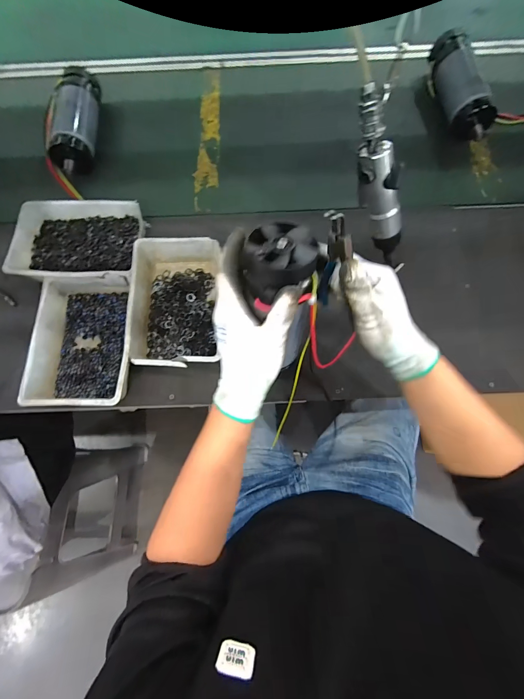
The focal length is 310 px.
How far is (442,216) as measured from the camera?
0.581 meters

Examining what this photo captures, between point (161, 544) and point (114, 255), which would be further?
point (114, 255)

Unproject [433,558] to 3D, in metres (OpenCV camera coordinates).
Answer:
(0.173, 0.210, 0.309)

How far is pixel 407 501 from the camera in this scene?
1.848 feet

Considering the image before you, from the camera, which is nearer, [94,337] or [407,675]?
[407,675]

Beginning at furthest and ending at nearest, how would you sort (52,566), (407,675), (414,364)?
(52,566)
(414,364)
(407,675)

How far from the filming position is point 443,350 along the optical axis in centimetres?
48.8

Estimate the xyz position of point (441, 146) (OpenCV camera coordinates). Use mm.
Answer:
(372, -422, 639)

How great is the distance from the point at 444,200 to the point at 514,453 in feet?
1.728

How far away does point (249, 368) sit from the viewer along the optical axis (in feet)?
1.044

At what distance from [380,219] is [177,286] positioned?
0.331 m

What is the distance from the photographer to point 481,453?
0.339 meters

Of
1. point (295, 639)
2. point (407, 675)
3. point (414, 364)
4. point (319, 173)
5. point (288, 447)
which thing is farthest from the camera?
point (288, 447)

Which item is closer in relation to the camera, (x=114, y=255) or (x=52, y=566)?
(x=114, y=255)

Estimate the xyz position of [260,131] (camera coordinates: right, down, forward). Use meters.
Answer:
(-0.004, -0.460, 0.649)

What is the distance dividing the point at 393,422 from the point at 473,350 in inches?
9.54

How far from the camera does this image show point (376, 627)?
24.6cm

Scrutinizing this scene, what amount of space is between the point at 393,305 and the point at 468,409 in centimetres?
14.4

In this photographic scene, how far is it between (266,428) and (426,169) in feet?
2.104

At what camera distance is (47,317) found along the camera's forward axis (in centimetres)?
48.2

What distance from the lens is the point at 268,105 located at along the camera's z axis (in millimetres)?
630

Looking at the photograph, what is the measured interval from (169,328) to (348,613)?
417 millimetres

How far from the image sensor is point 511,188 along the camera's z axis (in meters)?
0.703
